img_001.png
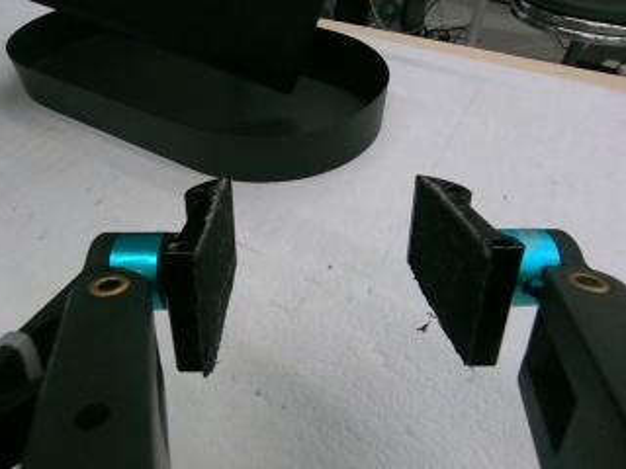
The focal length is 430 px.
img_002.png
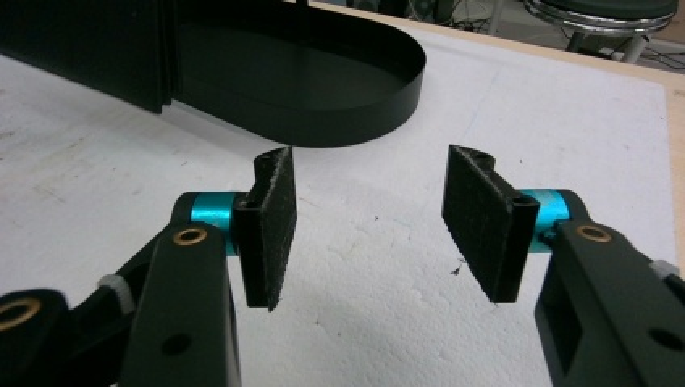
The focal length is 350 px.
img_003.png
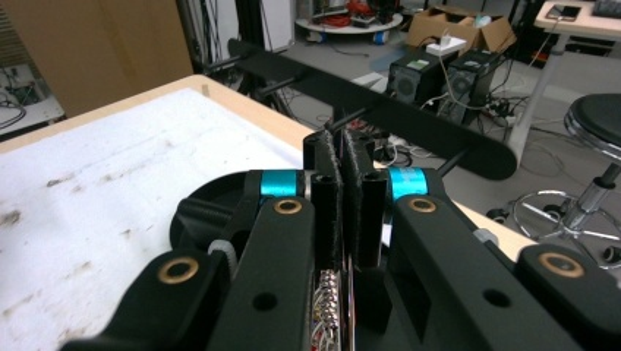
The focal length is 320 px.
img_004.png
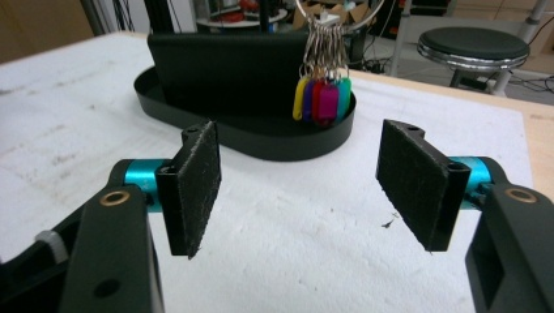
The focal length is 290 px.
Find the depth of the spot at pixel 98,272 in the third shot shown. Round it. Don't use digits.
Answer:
Thirty-three centimetres
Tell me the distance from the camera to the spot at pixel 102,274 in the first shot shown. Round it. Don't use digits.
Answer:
Seven centimetres
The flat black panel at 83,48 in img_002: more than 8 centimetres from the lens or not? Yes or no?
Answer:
Yes
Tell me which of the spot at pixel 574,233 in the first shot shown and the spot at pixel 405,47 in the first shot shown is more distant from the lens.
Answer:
The spot at pixel 405,47 in the first shot shown
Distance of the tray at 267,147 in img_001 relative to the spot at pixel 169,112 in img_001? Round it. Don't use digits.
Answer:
Eleven centimetres
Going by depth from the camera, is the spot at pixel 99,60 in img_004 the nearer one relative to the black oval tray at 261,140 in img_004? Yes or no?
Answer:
No
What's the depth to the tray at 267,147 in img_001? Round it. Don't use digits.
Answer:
Twenty-two centimetres
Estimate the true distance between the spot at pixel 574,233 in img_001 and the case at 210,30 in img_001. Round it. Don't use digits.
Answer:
Twenty-three centimetres
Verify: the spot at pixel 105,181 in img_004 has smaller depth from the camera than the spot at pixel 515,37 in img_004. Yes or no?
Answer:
Yes
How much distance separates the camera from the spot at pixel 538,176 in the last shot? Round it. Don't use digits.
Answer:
Twenty-five centimetres
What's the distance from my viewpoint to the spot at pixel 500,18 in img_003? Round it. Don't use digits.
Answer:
Two hundred twenty-seven centimetres
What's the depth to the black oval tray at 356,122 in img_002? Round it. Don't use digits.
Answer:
Twenty-two centimetres
